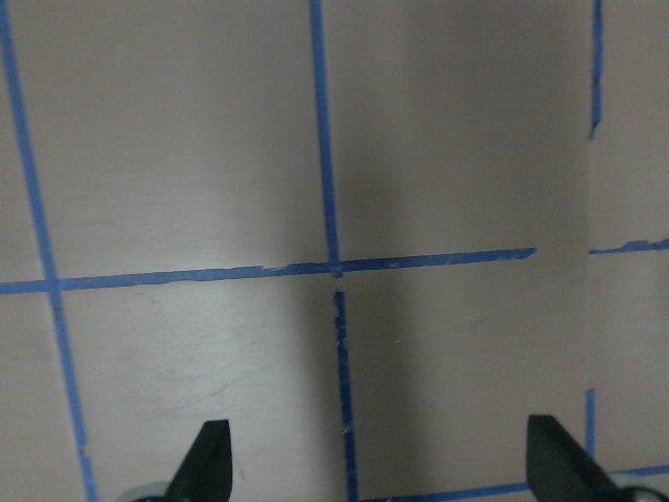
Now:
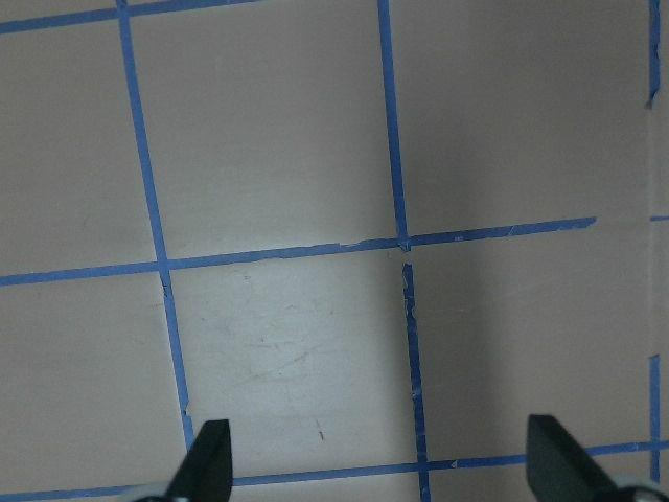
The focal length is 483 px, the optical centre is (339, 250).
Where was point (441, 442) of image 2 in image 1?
[374, 480]
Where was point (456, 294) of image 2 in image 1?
[390, 324]
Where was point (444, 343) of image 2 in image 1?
[377, 376]
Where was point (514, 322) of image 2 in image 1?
[451, 354]
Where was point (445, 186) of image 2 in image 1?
[381, 208]
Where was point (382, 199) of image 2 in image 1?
[311, 219]
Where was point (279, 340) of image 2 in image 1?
[195, 373]
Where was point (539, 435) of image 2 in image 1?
on the gripper
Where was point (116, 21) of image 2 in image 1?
out of view
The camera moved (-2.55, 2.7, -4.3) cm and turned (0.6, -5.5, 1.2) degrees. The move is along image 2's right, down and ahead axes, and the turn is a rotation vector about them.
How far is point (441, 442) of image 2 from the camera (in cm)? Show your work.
Match in image 1: (374, 480)
Lens distortion: small
Corrected for the turn = (374, 480) rotated by (-0.6, 5.5, -1.2) degrees = (426, 488)
Disparity in y = 488 - 442 = 46 px
Pixels from centre = 488 - 250 = 238 px
Depth = (focal length · move down - pixels from centre · move ahead) / disparity = (483 · 2.7 - 238 · (-4.3)) / 46 = (1304.1 - (-1023.4)) / 46 = 2327.5 / 46 = 50.6 cm
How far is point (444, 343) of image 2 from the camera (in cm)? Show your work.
Match in image 1: (377, 376)
Lens distortion: small
Corrected for the turn = (377, 376) rotated by (-0.6, 5.5, -1.2) degrees = (427, 382)
Disparity in y = 382 - 343 = 39 px
Pixels from centre = 382 - 250 = 132 px
Depth = (focal length · move down - pixels from centre · move ahead) / disparity = (483 · 2.7 - 132 · (-4.3)) / 39 = (1304.1 - (-567.6)) / 39 = 1871.7 / 39 = 48.0 cm
